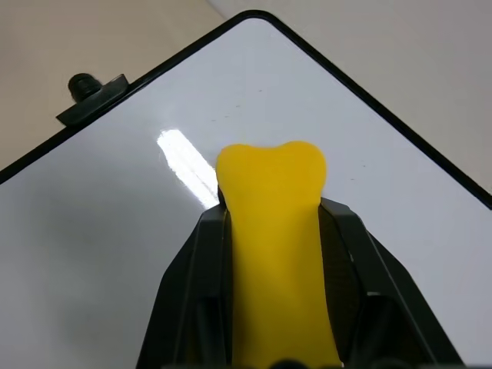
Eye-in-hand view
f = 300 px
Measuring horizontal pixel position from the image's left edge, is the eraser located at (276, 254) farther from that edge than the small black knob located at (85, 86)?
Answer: yes
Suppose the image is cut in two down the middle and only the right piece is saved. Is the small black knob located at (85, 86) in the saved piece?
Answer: no
